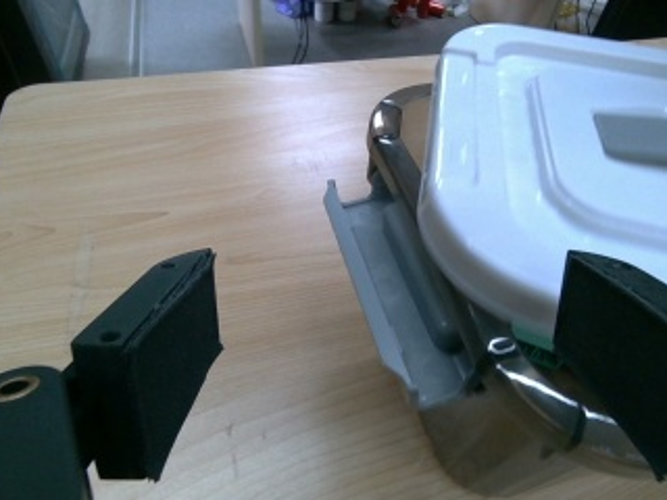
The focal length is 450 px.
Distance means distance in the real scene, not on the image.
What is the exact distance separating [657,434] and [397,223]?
4.24 inches

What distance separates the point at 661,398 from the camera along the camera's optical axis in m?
0.066

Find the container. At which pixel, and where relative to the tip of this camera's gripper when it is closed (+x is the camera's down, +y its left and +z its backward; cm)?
(520, 415), offset (3.3, -3.3, 0.4)

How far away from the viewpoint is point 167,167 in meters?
0.350

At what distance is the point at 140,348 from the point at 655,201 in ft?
0.506

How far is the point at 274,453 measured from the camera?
0.217 metres

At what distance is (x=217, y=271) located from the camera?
287 mm

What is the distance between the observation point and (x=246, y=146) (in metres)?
0.373

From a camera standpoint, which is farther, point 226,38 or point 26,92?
point 226,38

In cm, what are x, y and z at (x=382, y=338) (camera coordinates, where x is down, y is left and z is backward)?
(2.6, -1.5, -13.3)

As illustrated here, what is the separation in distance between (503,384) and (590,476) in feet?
0.509

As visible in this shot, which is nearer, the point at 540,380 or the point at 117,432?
the point at 117,432

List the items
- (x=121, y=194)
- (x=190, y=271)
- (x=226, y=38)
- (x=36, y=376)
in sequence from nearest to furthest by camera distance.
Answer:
(x=36, y=376) < (x=190, y=271) < (x=121, y=194) < (x=226, y=38)

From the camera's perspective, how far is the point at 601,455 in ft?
0.309

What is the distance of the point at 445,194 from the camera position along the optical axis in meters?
0.128

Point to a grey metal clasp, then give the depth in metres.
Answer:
(376, 259), 0.165 metres

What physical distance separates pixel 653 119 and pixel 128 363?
20.1 centimetres

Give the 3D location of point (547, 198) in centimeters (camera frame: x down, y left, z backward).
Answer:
(-1.6, -6.7, -13.9)

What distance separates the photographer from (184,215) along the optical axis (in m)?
0.318
